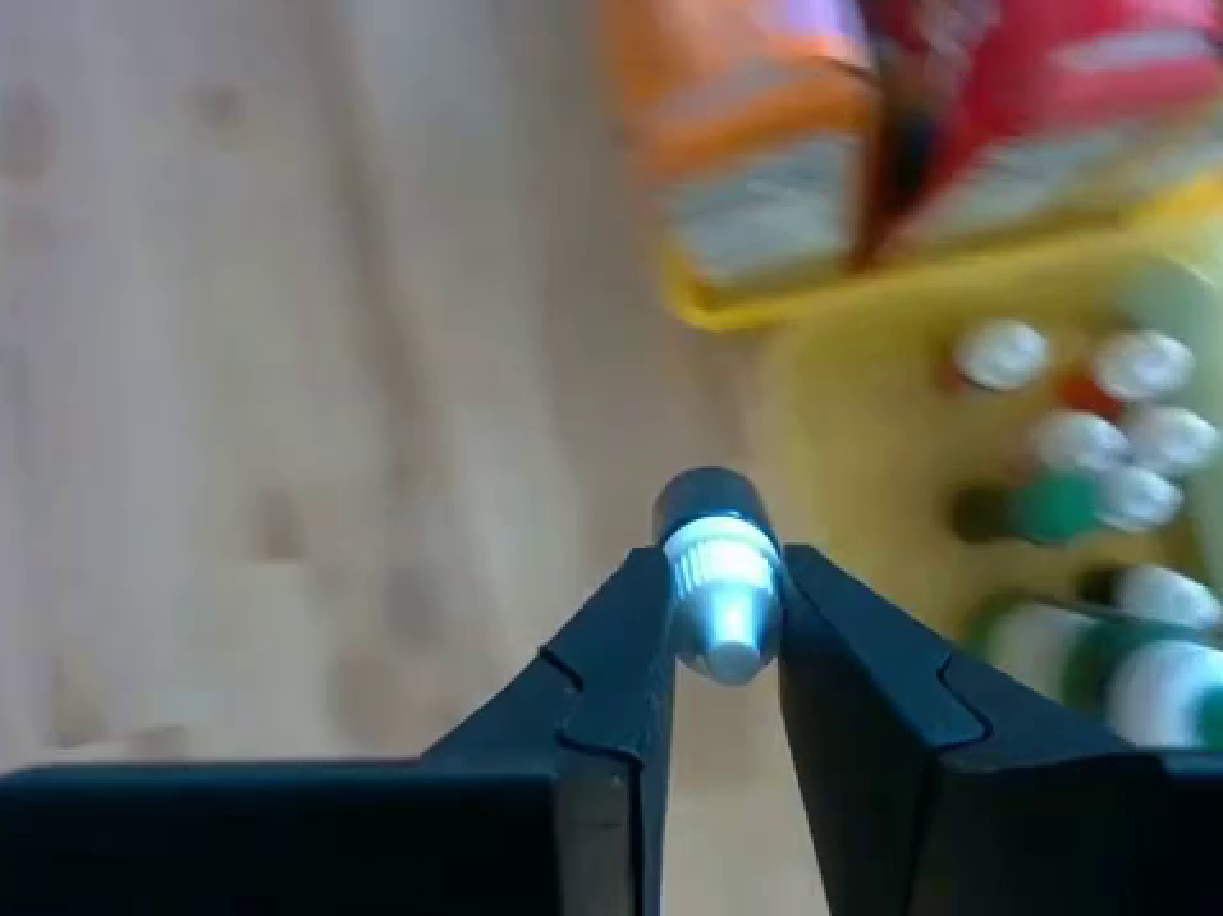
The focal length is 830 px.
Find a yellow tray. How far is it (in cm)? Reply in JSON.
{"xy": [883, 441], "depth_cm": 26.4}
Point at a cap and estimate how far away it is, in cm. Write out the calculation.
Pixel: (1004, 351)
Edge pixels: (955, 355), (1047, 355)
Size in the image = 1047 - 955 = 92 px
Physical size ≈ 2.5 cm
Depth = focal length · physical size / size in the image = 830 · 2.5 / 92 = 22.6 cm
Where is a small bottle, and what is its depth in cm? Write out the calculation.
Pixel: (1173, 438)
Edge pixels: (1173, 408), (1173, 477)
Size in the image = 477 - 408 = 69 px
Physical size ≈ 1.9 cm
Depth = focal length · physical size / size in the image = 830 · 1.9 / 69 = 22.9 cm
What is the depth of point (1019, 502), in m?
0.209
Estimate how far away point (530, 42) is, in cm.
27.8
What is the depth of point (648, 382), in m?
0.267
